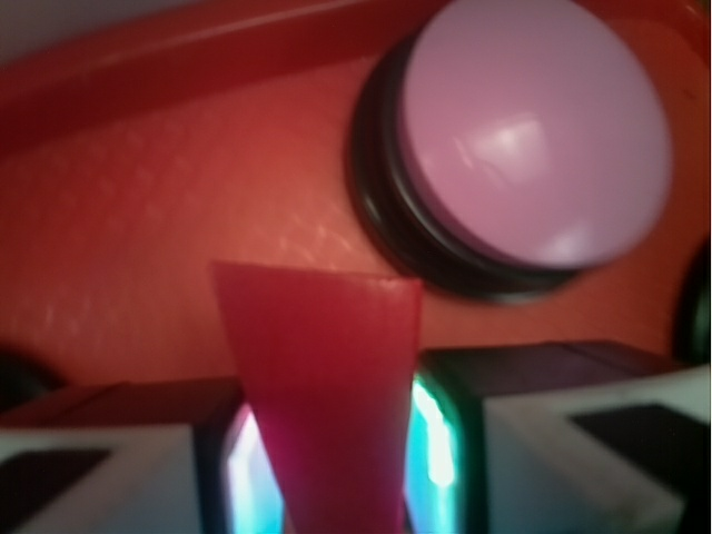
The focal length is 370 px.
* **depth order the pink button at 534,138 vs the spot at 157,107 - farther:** spot at 157,107
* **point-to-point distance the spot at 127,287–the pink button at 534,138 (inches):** 4
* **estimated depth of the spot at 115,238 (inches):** 4
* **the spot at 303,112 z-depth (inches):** 4
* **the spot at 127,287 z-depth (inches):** 4
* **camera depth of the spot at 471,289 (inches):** 4
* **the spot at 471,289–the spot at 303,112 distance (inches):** 3
